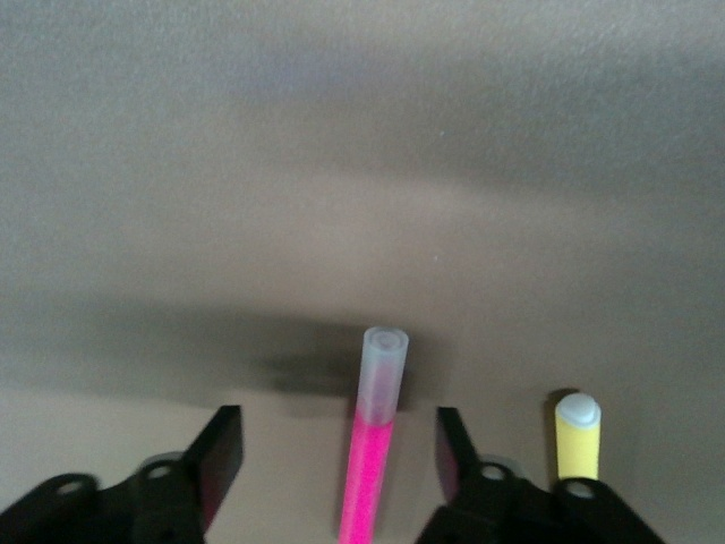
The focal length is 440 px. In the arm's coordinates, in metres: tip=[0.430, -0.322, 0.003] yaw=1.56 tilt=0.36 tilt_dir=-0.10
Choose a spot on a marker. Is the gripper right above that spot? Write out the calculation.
Marker: at (369, 477)
Going straight down, the gripper lands at: (340, 416)
Error right in the image: about 0.011 m
Error up in the image: about -0.025 m
Image right, in the arm's axes = (cos(yaw), sin(yaw)) = (cos(1.56), sin(1.56)) = (0.011, 1.000)
Image up, in the arm's axes = (-sin(yaw), cos(yaw)) = (-1.000, 0.011)
Move = error right * image right + error up * image up = 0.011 * (0.011, 1.000) + (-0.025) * (-1.000, 0.011) = (0.025, 0.011) m
Goal = tip + move = (0.430, -0.322) + (0.025, 0.011) = (0.455, -0.311) m
Distance to move = sqrt(0.025^2 + 0.011^2) = 0.027 m
Lined up (within 0.02 m)? 0.027 >= 0.02, so no
